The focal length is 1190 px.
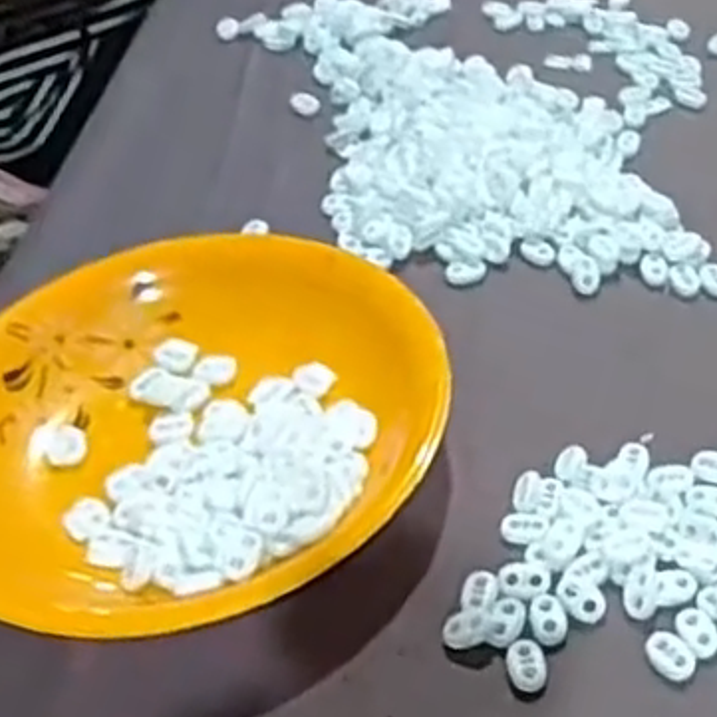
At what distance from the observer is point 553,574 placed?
19.86 inches

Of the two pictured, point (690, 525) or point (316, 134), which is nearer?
point (690, 525)

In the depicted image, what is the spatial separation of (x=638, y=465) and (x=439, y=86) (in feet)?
1.15

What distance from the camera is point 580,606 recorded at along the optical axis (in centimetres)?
49.3

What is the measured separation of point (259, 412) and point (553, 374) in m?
0.15

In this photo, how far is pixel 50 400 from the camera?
2.066 ft

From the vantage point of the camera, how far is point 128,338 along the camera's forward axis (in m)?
0.66

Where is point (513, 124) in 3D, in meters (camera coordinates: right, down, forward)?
(0.097, -0.147, 0.740)

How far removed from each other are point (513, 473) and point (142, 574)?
0.17 meters

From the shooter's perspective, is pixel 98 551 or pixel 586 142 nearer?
pixel 98 551

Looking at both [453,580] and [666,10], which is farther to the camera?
[666,10]

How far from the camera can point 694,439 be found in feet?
1.81

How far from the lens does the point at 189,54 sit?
899 millimetres

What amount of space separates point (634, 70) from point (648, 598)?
43.3 centimetres

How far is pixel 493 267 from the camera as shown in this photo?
66.8 cm

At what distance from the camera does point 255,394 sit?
2.020 feet

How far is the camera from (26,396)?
626mm

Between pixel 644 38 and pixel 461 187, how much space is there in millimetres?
222

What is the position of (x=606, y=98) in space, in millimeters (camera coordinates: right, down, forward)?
(164, -172, 772)

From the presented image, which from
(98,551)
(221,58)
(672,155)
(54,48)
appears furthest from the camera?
(54,48)

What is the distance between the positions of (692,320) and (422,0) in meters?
0.40

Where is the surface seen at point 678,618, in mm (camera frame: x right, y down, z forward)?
(132, 108, 479)

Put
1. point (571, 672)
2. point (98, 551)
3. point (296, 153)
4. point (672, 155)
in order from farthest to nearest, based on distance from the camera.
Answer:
point (296, 153), point (672, 155), point (98, 551), point (571, 672)
